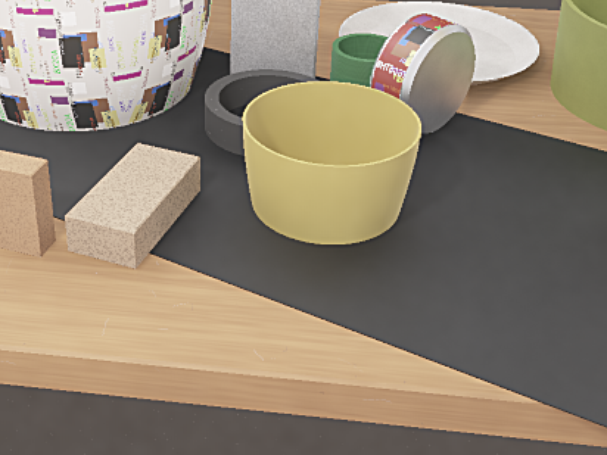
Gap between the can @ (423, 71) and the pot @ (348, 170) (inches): 1.2 in
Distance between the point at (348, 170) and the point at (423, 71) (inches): 5.7 in
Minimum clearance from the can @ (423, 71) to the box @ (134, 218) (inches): 5.6 in
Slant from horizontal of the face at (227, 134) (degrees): 90°
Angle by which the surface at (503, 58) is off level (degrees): 0°
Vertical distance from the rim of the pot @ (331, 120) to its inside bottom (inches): 2.3 in
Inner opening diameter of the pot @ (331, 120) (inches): 4.3 in
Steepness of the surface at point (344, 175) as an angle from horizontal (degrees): 87°
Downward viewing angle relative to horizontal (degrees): 35°
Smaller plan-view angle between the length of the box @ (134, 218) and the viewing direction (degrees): 17°
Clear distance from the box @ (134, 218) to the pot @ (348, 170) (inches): 1.2 in
